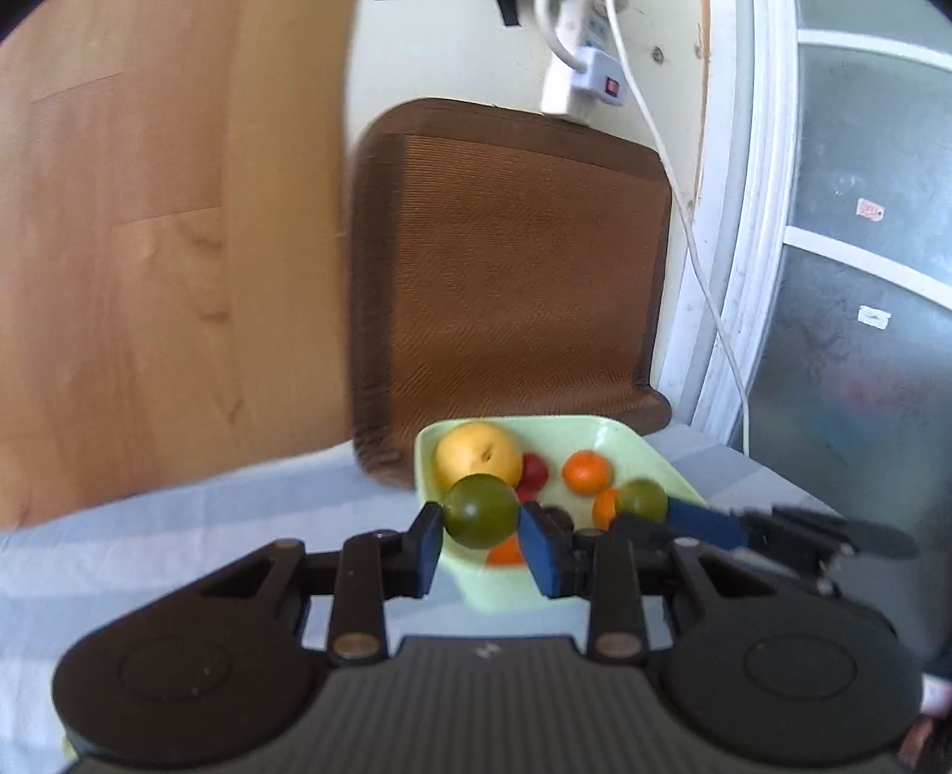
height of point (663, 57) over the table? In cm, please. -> Measured up from the table, point (663, 57) is at 44.8 cm.
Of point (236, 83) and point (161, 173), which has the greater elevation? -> The one that's higher is point (236, 83).
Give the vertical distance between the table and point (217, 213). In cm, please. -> Point (217, 213) is 21.9 cm above the table.
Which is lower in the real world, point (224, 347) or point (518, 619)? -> The one that's lower is point (518, 619).
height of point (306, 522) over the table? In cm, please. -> Measured up from the table, point (306, 522) is at 0.0 cm.
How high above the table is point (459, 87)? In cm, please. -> Relative to the table, the height of point (459, 87) is 32.5 cm.
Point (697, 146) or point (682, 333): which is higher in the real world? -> Of point (697, 146) and point (682, 333), point (697, 146) is higher.
